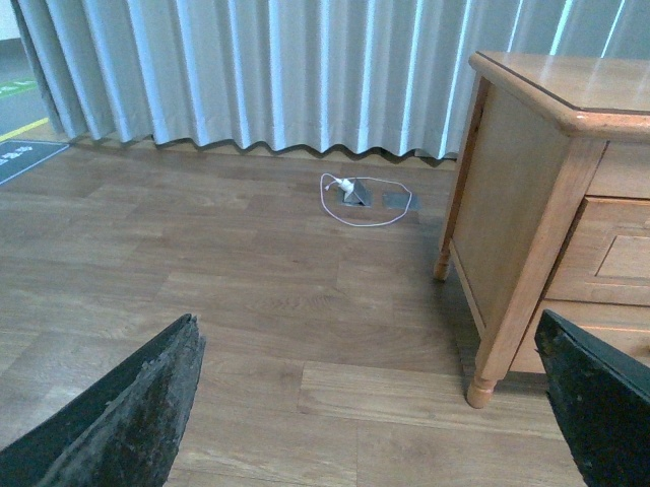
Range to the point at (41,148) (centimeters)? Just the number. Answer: 168.1
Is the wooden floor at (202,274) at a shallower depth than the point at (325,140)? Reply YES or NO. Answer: YES
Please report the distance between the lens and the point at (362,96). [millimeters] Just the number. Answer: 1528
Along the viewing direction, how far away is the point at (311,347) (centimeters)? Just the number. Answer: 82.8
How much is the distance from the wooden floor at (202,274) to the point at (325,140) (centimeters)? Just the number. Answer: 85.7
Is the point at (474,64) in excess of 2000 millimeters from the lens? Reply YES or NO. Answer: NO
